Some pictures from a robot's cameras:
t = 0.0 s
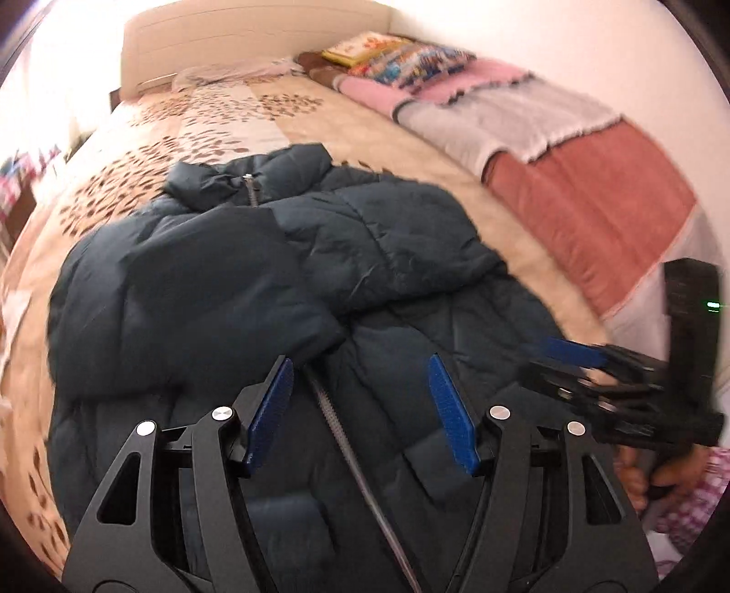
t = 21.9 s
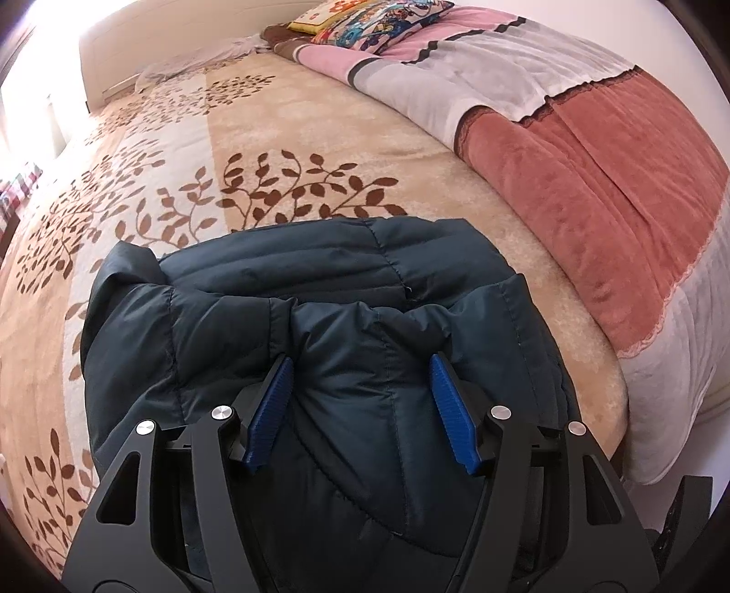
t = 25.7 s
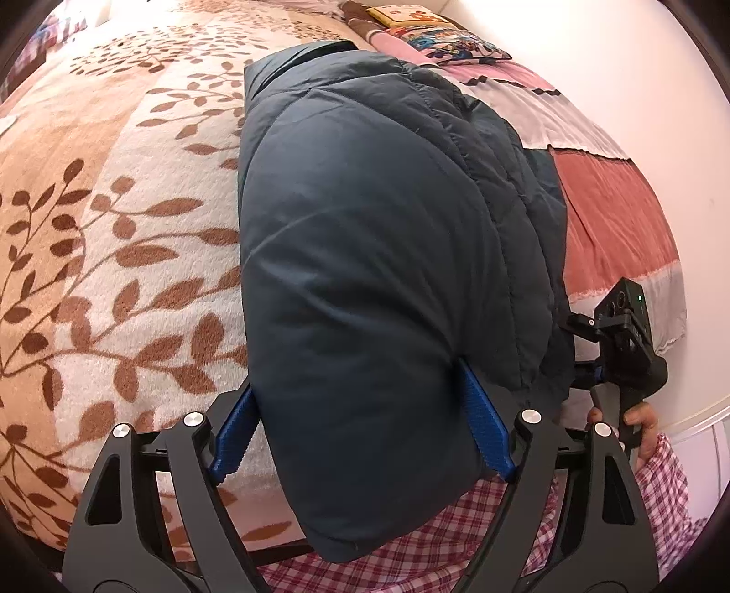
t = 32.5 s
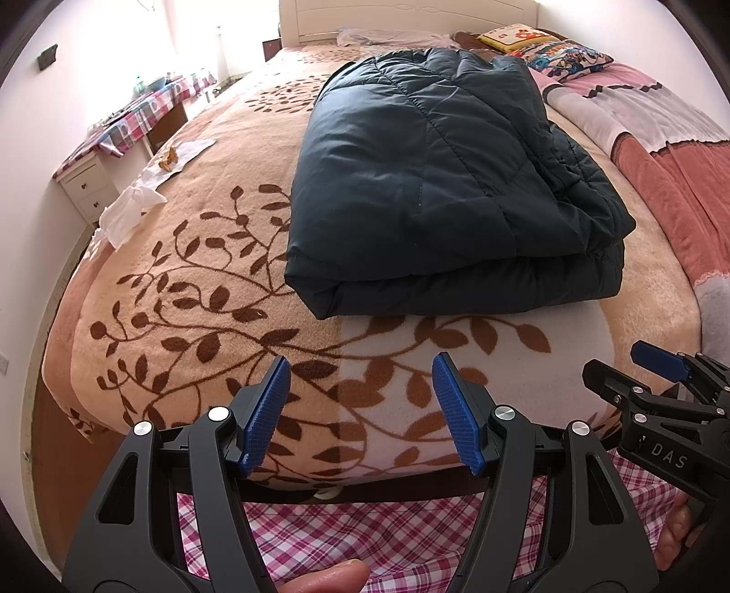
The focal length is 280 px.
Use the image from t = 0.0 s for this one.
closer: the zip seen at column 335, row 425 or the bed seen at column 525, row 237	zip
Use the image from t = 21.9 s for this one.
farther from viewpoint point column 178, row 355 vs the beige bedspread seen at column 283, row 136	beige bedspread seen at column 283, row 136
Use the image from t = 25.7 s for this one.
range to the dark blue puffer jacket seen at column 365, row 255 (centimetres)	9.5
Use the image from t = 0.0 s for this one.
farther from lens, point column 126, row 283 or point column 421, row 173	point column 421, row 173
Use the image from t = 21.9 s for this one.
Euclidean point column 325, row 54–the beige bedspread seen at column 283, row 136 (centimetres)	47.7
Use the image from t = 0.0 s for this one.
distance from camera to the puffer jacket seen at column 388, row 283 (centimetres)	26.6
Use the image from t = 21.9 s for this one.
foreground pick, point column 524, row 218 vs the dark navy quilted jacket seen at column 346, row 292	dark navy quilted jacket seen at column 346, row 292
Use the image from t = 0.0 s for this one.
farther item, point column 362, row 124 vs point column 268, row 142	point column 362, row 124
